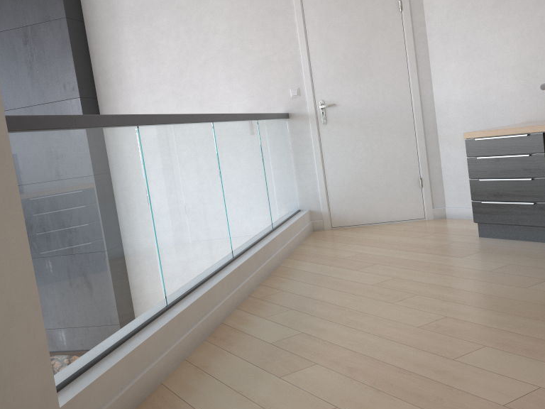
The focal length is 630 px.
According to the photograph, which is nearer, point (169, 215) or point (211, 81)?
point (169, 215)

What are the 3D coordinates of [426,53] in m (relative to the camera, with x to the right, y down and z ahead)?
(1.30, -1.27, 5.35)

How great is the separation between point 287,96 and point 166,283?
3.14 meters

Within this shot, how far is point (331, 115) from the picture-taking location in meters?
5.61

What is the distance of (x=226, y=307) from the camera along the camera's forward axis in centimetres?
336

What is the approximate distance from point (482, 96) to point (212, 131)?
236 centimetres

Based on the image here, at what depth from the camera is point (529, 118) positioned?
182 inches

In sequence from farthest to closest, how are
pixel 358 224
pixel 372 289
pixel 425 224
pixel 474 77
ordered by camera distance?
pixel 358 224 > pixel 425 224 > pixel 474 77 > pixel 372 289

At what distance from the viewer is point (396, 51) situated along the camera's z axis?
541cm

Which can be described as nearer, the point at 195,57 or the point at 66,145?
the point at 66,145

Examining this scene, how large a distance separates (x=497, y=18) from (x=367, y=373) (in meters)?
3.37

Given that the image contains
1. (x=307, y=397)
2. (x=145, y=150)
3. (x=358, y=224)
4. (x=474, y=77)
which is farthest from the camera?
(x=358, y=224)

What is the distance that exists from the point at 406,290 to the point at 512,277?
56cm

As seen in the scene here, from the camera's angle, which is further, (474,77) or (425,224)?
(425,224)

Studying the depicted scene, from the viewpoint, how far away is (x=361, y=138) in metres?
5.58

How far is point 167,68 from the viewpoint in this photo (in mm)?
5928

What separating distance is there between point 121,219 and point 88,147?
35 cm

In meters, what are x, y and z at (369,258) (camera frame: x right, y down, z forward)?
(0.66, 0.37, 4.33)

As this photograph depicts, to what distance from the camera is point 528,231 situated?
13.6 feet

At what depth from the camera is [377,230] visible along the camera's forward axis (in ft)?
17.6

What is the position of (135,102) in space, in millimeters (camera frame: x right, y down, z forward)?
(-1326, -983, 6056)

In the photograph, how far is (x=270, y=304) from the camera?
3495mm

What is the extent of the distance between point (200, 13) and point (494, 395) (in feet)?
15.2
